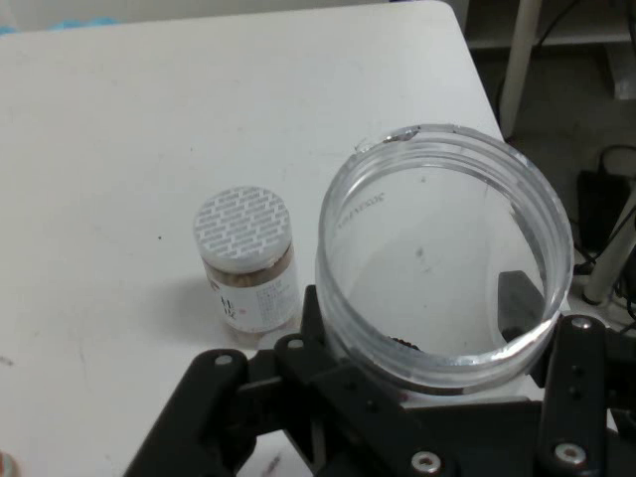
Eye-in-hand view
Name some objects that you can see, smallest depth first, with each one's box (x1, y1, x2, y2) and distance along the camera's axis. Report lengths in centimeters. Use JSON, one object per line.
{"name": "small jar with lid", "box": [194, 187, 301, 341], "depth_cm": 38.6}
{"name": "black power adapter", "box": [577, 170, 630, 251], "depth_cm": 122.0}

